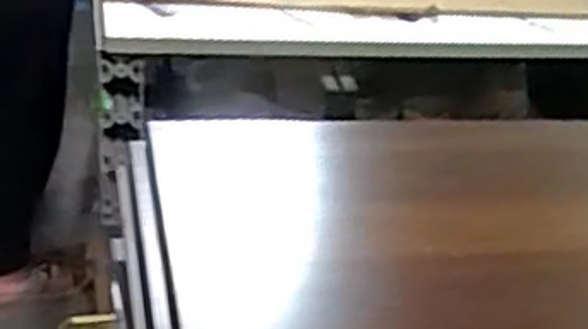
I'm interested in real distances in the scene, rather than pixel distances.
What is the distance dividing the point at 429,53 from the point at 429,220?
69.7 centimetres

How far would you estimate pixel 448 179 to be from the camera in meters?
0.712

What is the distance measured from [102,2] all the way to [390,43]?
354 mm

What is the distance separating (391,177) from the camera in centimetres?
70.5

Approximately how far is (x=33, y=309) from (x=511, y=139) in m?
1.732

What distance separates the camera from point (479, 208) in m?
0.686

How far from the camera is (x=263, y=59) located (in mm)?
1294

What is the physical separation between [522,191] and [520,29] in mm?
671

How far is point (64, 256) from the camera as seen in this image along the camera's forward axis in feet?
7.701

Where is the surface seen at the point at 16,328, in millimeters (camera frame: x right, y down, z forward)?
(-537, 317, 2061)

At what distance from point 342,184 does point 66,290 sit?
1700 mm

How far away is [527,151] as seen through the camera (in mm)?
751

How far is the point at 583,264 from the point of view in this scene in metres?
0.645

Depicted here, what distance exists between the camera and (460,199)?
69.2 cm

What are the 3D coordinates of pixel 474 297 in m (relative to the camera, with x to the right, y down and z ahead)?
(0.103, 0.076, 0.605)

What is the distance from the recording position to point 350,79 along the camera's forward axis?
4.422ft

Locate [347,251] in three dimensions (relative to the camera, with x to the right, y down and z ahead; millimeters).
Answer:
(32, 52, 634)

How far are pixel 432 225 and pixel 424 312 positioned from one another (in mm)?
98
